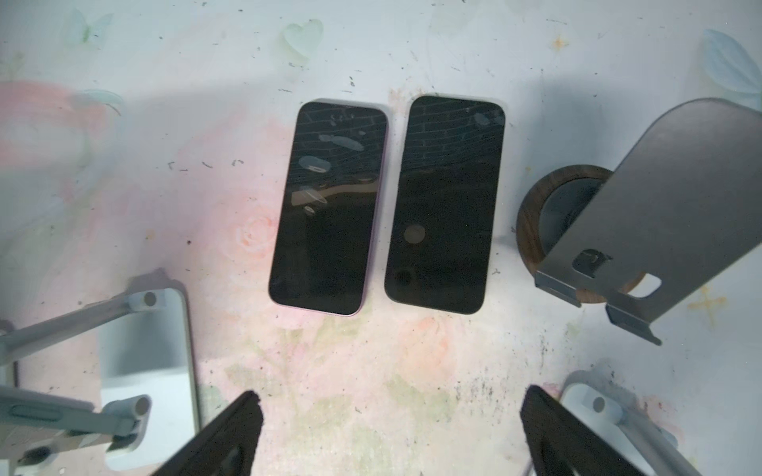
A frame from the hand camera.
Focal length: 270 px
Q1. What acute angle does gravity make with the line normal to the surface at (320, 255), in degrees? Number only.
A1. 1

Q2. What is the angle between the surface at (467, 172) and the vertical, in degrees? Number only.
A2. 87

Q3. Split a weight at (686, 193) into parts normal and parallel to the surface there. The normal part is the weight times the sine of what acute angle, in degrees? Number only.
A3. 46

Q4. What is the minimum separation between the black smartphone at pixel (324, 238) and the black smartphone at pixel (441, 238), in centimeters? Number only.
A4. 1.4

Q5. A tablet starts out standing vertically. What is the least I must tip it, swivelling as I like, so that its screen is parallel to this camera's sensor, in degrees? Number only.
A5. 80

